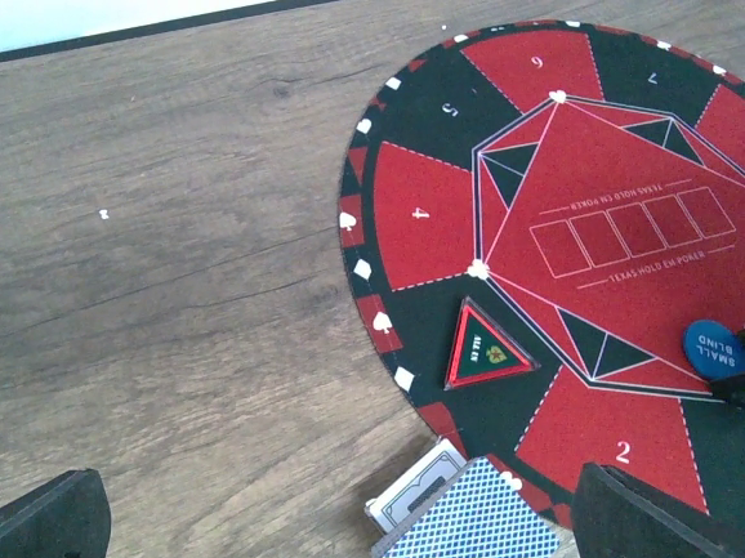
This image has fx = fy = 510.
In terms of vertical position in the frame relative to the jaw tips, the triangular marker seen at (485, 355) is further up.
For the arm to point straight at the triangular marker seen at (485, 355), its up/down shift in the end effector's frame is 4 inches down.
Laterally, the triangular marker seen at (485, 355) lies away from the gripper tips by 4 inches to the right.
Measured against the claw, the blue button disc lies right.
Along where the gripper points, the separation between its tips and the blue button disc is 10 inches.
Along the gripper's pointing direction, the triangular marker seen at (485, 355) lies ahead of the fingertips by 9 inches.
